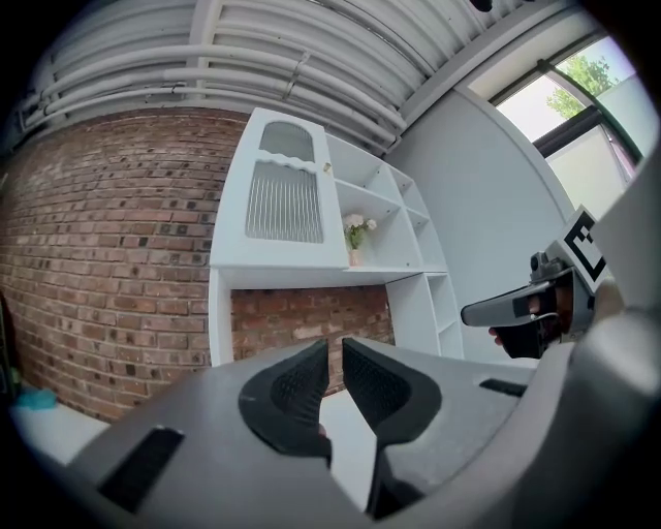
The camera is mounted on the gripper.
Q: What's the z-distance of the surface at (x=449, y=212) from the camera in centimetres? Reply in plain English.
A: The surface at (x=449, y=212) sits 99.1cm from the camera.
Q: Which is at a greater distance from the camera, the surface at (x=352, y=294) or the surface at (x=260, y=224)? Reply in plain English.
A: Between the surface at (x=352, y=294) and the surface at (x=260, y=224), the greater distance from the camera belongs to the surface at (x=352, y=294).
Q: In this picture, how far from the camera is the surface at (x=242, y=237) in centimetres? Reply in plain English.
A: From where the picture was taken, the surface at (x=242, y=237) is about 28.1cm away.
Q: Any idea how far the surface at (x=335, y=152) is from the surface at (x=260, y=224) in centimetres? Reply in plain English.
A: The distance of the surface at (x=335, y=152) from the surface at (x=260, y=224) is about 62.6cm.
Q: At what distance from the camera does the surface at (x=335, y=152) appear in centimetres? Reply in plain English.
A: The depth at the surface at (x=335, y=152) is 69.0cm.
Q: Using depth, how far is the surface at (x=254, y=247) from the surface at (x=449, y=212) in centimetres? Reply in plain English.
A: The real-world distance between the surface at (x=254, y=247) and the surface at (x=449, y=212) is approximately 130.5cm.
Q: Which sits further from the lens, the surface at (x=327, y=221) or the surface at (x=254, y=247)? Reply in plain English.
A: As for the surface at (x=254, y=247) and the surface at (x=327, y=221), the farther away is the surface at (x=327, y=221).
